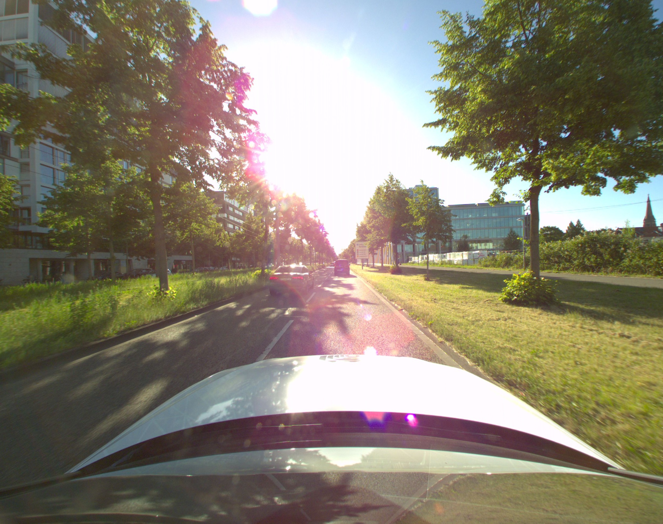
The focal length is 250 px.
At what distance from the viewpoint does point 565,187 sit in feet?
23.7

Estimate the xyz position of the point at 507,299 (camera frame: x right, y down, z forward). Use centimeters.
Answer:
(565, 126, 817)

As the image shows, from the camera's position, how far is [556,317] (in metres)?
6.08

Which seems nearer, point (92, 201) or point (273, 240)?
point (92, 201)

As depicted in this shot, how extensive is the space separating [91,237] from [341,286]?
31.5m

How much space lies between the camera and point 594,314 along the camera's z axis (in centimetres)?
626

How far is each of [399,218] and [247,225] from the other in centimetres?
3024

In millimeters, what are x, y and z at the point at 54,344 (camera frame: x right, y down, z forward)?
(-4521, 1328, 3983)

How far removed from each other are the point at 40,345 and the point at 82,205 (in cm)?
1885

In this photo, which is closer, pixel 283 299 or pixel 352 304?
pixel 352 304

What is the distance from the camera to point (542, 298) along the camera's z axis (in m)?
7.59

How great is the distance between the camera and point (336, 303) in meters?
8.93

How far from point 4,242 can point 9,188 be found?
18.1 feet

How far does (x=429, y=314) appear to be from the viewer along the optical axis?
6.27 metres

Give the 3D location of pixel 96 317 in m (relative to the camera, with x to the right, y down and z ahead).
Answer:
(-5.01, 1.18, 5.19)

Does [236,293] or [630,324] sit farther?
[236,293]

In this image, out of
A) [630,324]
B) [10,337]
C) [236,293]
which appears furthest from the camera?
[236,293]

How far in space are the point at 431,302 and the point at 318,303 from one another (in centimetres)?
387

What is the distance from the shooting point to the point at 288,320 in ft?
21.3

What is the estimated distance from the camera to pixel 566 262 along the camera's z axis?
18.0 m

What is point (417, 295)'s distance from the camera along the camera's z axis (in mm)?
9591

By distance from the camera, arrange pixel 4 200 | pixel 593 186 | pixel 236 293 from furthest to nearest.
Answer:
pixel 4 200 > pixel 236 293 > pixel 593 186

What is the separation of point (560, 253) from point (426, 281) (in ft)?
36.6
